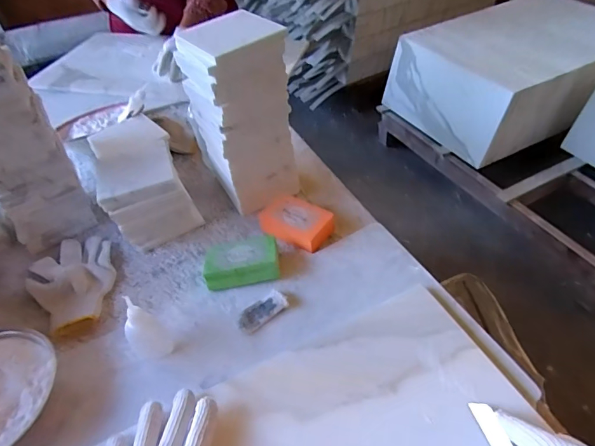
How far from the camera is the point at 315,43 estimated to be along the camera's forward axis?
6.625 ft

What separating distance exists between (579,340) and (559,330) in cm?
6.5

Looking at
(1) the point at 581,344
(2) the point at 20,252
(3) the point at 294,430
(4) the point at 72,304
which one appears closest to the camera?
(3) the point at 294,430

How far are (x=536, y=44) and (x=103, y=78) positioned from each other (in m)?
1.47

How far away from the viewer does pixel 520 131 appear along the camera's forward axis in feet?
5.47

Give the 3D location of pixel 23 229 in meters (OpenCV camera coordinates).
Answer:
(-0.398, 0.010, 0.619)

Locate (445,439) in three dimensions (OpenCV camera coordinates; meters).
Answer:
(0.137, 0.201, 0.396)

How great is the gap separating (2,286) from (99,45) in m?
0.74

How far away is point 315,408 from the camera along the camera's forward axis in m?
0.42

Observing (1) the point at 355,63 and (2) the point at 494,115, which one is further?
(1) the point at 355,63

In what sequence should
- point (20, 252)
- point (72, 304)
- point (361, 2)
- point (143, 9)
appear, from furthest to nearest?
1. point (361, 2)
2. point (143, 9)
3. point (20, 252)
4. point (72, 304)

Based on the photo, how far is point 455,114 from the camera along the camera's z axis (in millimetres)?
1711

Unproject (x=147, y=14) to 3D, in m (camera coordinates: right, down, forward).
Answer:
(-0.368, -0.510, 1.042)

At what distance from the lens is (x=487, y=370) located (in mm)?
431

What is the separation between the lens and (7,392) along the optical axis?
0.43 m

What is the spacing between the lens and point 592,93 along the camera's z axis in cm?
159.9

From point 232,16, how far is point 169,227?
0.965ft

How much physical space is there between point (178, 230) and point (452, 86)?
1454 millimetres

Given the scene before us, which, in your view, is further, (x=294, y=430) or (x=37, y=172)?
(x=37, y=172)

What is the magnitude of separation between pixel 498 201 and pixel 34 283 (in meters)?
1.50

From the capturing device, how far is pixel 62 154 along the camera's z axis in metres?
0.61

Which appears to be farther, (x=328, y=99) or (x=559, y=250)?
(x=328, y=99)

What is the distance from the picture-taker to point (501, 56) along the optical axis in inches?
62.10
